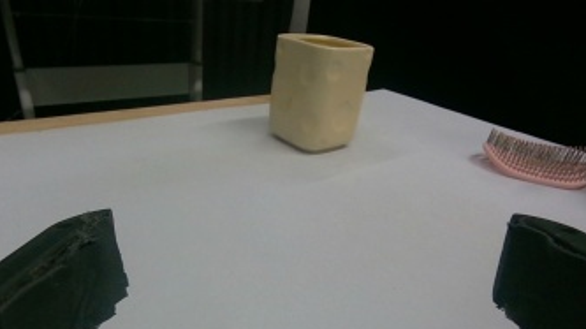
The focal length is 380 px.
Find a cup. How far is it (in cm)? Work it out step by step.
Location: (319, 85)
Opposite edges: (271, 88), (360, 98)
Size in the image = √((360 - 271)² + (98 - 88)²) = 90 px
Actual size ≈ 9.7 cm
Depth = focal length × actual size / size in the image = 380 × 9.7 / 90 = 41.0 cm
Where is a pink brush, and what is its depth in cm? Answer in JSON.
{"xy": [565, 168], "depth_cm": 41.6}
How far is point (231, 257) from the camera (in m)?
0.25
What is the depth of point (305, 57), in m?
0.37
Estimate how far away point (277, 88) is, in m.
0.41
